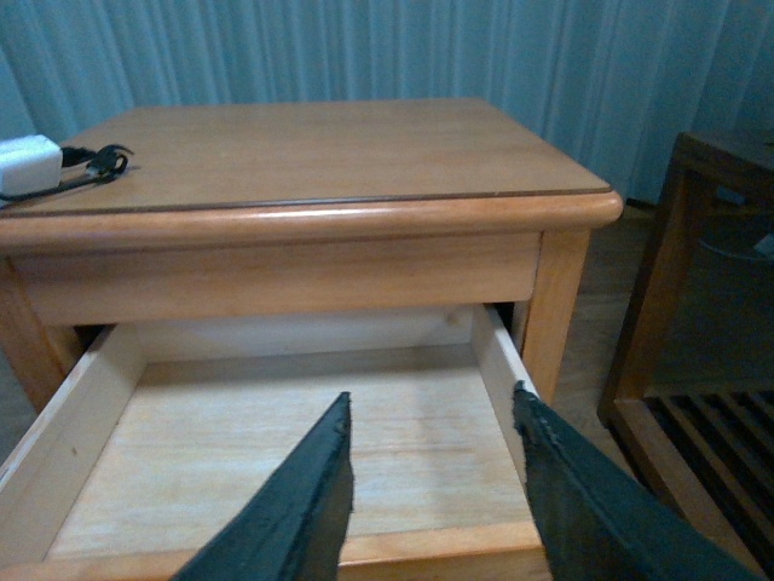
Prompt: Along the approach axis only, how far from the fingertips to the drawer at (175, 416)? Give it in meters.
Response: That'd be 0.239 m.

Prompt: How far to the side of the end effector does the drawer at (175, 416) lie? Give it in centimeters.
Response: I'd say 19.8 cm to the left.

